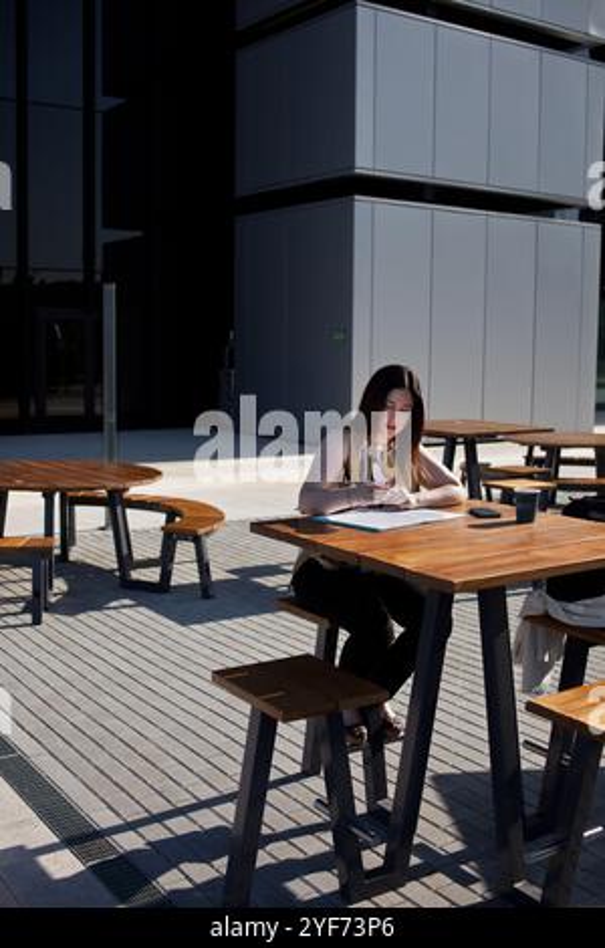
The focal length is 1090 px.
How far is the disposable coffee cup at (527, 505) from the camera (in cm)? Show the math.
Opposite edges: (527, 490), (527, 523)
True size ≈ 11.7 cm
Apparent size = 523 - 490 = 33 px
Depth = focal length × true size / apparent size = 1090 × 11.7 / 33 = 386.5 cm
